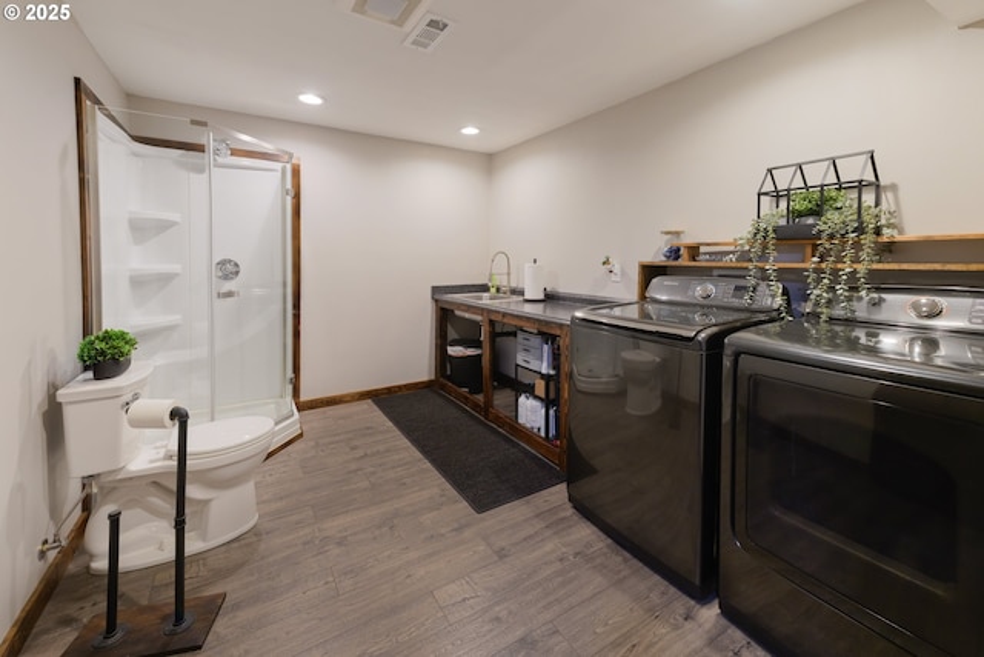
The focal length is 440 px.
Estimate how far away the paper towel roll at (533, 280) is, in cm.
358.6
